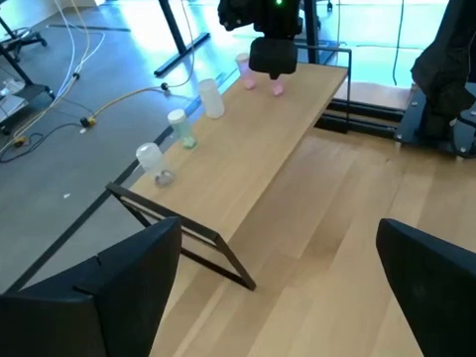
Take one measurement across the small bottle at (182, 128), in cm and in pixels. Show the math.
Physical span ≈ 6.5 cm
Opposite edges: (173, 110), (192, 147)
Apparent span = sqrt((192 - 173)^2 + (147 - 110)^2) = 42 px
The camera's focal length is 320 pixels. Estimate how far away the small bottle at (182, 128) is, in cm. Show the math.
Distance = focal length * physical span / apparent span = 320 * 6.5 / 42 = 49.5 cm
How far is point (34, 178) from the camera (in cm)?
226.9
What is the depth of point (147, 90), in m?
2.772
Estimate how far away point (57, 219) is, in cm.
194.4
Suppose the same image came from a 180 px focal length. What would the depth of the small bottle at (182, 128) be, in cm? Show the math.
Distance = focal length * physical span / apparent span = 180 * 6.5 / 42 = 27.9 cm
